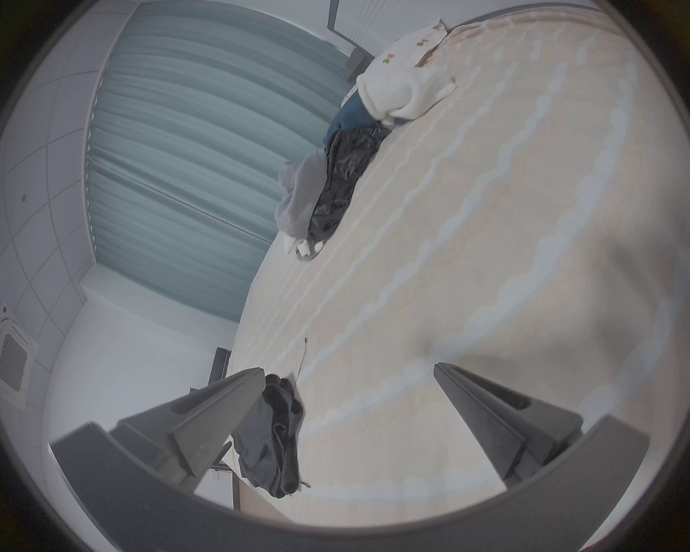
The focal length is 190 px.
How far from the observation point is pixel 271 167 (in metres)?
1.315

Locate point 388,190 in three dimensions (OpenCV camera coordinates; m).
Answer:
(0.062, -0.122, 0.247)

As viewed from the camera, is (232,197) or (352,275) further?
(232,197)

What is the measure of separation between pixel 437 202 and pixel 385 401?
0.592 feet

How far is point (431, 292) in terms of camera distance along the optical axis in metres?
0.135

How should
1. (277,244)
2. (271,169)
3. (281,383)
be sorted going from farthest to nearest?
(271,169) > (277,244) > (281,383)

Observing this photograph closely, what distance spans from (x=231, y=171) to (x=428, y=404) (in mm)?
1797

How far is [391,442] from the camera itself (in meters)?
0.105

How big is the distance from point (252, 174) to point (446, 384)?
172.8 centimetres

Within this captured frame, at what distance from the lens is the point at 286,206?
1.132 ft

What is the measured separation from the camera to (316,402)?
198 mm

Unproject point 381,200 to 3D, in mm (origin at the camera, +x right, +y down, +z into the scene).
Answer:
(52, -108, 253)

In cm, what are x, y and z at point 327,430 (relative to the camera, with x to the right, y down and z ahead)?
(-1.8, 16.2, 16.2)

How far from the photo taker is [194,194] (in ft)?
4.293

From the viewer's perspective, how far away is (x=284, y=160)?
4.218ft

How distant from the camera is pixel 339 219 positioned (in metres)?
0.352

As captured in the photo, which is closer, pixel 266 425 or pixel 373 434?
pixel 373 434

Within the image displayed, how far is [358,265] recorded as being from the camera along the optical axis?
0.238 metres

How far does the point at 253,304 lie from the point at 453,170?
3.485ft

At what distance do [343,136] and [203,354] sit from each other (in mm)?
2922

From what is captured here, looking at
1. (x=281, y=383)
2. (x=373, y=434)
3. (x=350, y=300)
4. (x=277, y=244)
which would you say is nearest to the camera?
(x=373, y=434)

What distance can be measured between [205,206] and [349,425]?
1967 mm

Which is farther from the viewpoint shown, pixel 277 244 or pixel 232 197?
pixel 232 197
